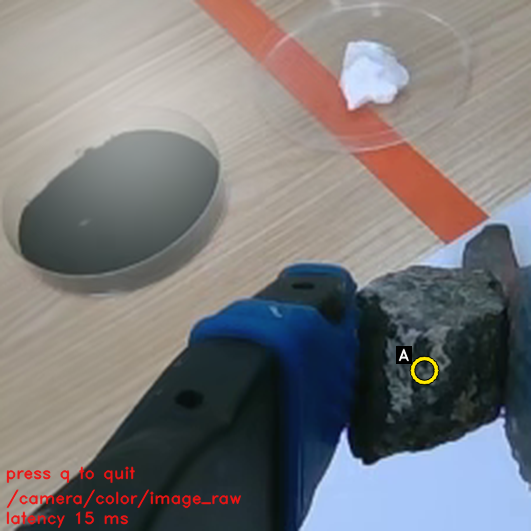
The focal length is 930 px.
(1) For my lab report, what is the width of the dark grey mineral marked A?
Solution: 2.4 cm.
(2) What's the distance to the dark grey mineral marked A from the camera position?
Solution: 14.0 cm.
